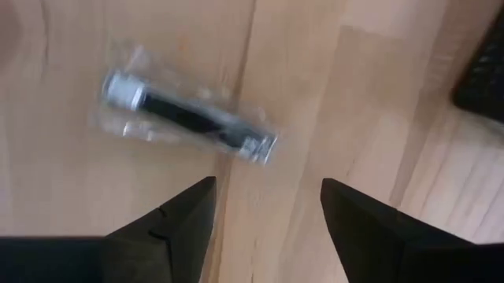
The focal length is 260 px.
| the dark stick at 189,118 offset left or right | left 3.7 cm |
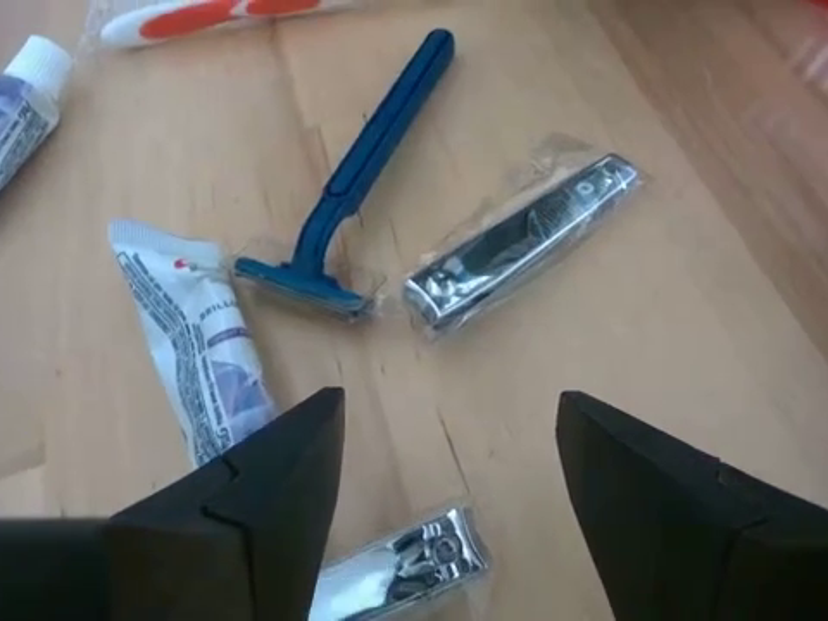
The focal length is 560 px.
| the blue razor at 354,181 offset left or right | left 2.6 cm |
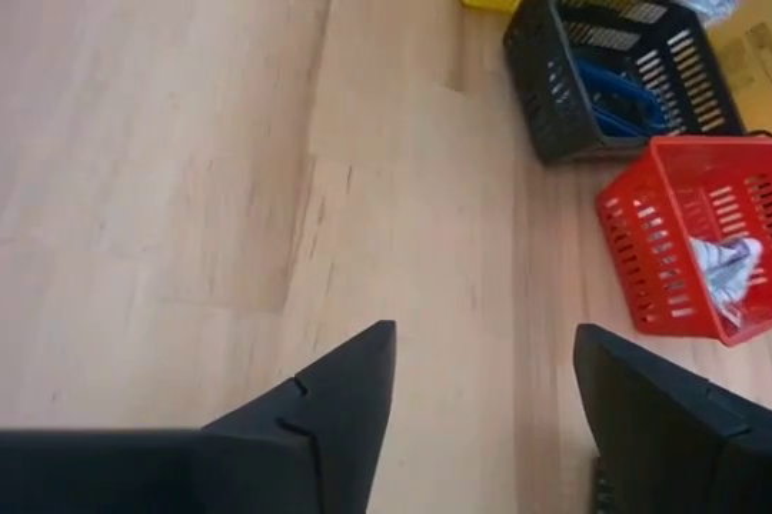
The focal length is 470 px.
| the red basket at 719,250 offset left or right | right 15.8 cm |
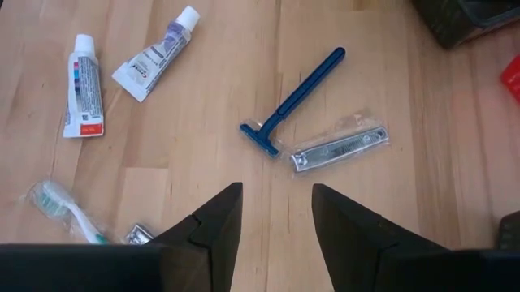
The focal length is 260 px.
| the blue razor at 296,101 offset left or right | right 2.1 cm |
